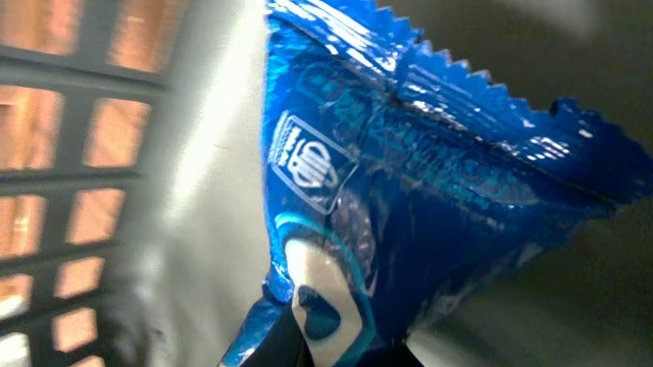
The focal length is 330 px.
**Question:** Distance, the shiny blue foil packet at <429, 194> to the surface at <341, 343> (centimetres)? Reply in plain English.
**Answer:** Going straight from the shiny blue foil packet at <429, 194> to the surface at <341, 343> covers 3.6 centimetres.

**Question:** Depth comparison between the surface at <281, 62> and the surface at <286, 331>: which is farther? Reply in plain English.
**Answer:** For the surface at <281, 62> versus the surface at <286, 331>, the deeper object is the surface at <281, 62>.

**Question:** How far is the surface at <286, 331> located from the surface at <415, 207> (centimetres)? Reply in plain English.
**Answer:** A straight line from the surface at <286, 331> to the surface at <415, 207> would be 3.7 centimetres long.

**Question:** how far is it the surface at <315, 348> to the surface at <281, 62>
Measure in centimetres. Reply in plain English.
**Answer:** Straight-line distance, the surface at <315, 348> to the surface at <281, 62>: 6.8 centimetres.

